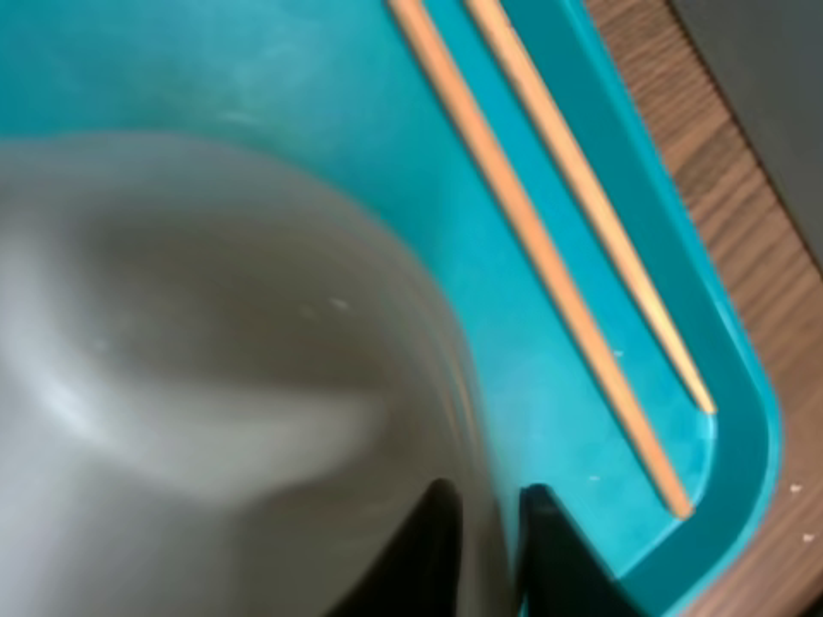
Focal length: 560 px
the teal tray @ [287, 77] lateral offset from the fingertips:
2 inches to the left
jaw tips to the teal tray forward along the gripper's pointing direction:
3 inches
